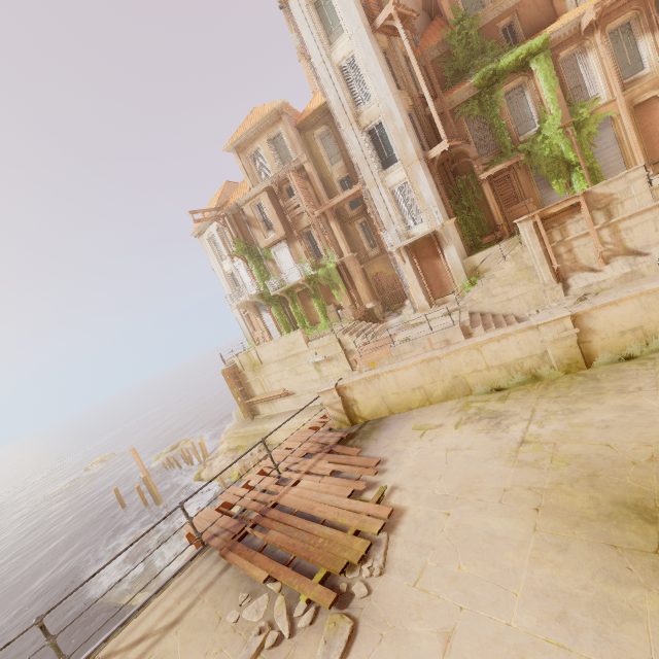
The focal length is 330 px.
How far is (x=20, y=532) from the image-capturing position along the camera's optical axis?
137ft

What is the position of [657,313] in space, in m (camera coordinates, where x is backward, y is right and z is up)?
(-5.72, 5.70, 0.28)

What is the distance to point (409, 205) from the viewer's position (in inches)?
783

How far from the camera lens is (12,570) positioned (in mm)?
30844

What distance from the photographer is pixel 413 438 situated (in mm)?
6719

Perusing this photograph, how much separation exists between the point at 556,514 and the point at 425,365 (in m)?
3.94

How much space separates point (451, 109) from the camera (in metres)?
19.8

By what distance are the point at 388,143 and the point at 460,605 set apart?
21647 mm

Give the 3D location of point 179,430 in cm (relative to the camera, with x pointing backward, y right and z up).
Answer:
(-5756, -2617, -1772)

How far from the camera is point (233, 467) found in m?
26.2

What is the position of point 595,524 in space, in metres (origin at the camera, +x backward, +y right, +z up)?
(-3.51, 2.83, -2.08)

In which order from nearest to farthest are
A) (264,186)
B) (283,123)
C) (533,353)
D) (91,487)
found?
(533,353) < (283,123) < (264,186) < (91,487)

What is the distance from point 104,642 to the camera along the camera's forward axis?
5.09 meters

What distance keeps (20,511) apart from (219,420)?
36.6m

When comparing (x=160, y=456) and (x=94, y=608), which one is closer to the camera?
(x=94, y=608)

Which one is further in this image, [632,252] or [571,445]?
[632,252]

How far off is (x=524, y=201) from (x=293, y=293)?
17.9 meters

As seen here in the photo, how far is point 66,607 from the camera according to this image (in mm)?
21109

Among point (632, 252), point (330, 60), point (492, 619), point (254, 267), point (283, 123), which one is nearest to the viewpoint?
point (492, 619)

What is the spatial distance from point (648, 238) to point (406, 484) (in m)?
16.9

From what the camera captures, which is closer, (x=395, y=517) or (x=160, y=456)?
(x=395, y=517)

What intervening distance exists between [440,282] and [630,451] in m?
17.3

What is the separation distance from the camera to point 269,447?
2525 centimetres
